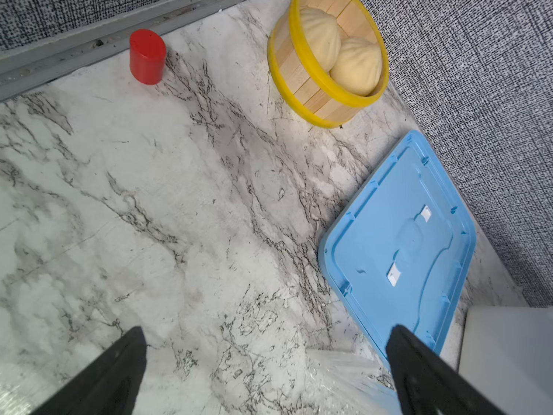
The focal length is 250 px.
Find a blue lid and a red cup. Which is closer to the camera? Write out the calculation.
Blue lid: at (396, 246), depth ≈ 37.3 cm
Red cup: at (148, 49), depth ≈ 21.8 cm
Comparison: 21.8 < 37.3
Closer: red cup
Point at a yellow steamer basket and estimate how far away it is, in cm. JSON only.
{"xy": [313, 94], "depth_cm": 30.6}
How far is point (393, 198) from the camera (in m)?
0.39
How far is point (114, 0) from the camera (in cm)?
28.3
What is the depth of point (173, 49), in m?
0.27
